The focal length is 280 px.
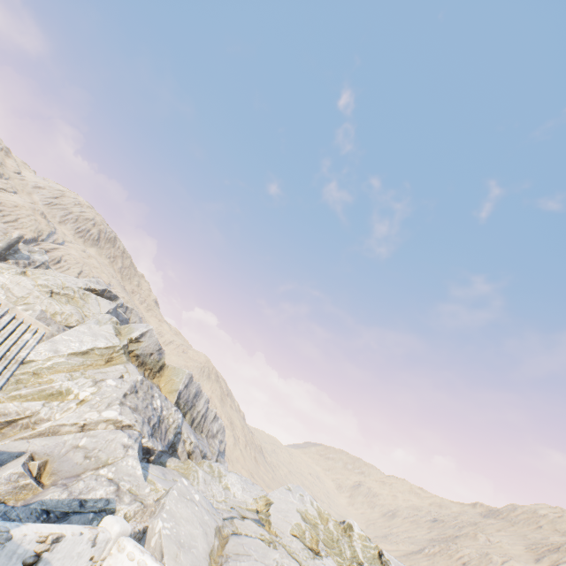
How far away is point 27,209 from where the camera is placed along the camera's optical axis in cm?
6638

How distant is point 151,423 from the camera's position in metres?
19.5

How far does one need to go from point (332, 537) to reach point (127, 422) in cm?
1313

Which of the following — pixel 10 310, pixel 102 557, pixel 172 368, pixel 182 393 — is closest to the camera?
pixel 10 310

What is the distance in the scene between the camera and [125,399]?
18.1 meters

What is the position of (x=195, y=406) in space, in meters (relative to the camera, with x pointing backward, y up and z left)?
(-30.64, -13.36, 9.43)

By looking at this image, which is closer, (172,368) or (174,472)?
(174,472)

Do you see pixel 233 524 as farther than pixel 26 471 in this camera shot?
Yes

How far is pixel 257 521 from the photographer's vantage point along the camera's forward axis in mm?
15602

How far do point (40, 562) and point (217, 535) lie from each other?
678cm

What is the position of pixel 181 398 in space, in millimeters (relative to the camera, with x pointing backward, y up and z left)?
(-28281, -11533, 10119)

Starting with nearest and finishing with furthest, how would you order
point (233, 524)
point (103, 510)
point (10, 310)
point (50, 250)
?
point (10, 310)
point (103, 510)
point (233, 524)
point (50, 250)

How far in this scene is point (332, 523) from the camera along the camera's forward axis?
16703mm

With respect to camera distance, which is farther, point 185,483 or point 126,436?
point 126,436

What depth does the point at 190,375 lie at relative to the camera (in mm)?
29859

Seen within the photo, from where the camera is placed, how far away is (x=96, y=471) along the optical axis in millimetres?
12234

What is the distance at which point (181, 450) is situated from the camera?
23.5 m

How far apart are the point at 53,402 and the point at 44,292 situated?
19.7 m

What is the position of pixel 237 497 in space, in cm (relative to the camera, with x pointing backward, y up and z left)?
(-1758, -1332, 283)

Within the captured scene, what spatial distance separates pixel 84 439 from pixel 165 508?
252 inches

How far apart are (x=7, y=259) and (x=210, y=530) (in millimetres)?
36730

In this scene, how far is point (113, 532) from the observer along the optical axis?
794cm

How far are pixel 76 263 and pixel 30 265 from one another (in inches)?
1423
